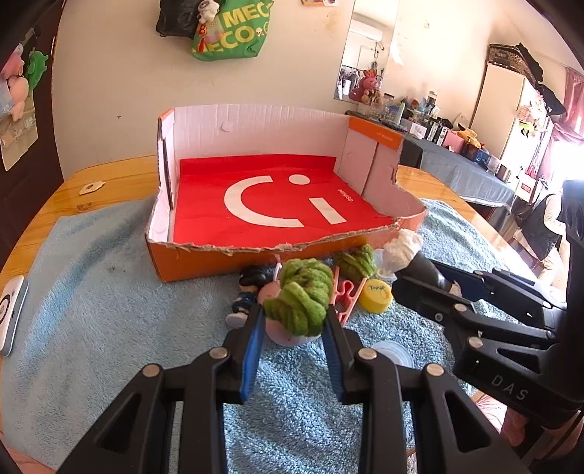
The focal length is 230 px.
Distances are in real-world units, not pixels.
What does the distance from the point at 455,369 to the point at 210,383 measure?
9.5 centimetres

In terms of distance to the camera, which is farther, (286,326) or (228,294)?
(228,294)

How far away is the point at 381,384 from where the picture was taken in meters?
0.06

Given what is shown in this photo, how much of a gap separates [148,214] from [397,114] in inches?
51.12

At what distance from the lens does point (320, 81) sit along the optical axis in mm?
1088

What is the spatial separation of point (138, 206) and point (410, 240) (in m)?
0.29

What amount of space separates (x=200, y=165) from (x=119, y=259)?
0.19 metres

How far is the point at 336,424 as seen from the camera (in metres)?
0.11

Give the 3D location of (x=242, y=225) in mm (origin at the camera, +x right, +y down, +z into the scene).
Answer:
(-53, -13, 243)

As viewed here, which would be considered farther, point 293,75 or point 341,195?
point 293,75

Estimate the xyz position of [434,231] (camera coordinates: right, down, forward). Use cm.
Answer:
(22.2, -1.2, 30.9)

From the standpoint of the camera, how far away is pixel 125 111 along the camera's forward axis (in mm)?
879

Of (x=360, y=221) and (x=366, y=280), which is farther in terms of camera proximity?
(x=360, y=221)

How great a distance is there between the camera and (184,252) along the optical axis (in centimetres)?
15.2

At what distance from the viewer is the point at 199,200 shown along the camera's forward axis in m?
0.27

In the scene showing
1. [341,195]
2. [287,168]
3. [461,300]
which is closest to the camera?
[461,300]

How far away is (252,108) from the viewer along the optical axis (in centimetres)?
30.2

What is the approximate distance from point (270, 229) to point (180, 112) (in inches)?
8.63

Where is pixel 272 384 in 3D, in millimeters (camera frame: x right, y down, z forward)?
(-13, 94, 124)

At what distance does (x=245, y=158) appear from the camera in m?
0.34

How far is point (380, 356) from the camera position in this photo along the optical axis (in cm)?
7.3

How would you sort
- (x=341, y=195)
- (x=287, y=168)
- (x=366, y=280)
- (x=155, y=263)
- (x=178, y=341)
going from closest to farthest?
(x=178, y=341), (x=155, y=263), (x=366, y=280), (x=341, y=195), (x=287, y=168)

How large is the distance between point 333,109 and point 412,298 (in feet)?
4.52
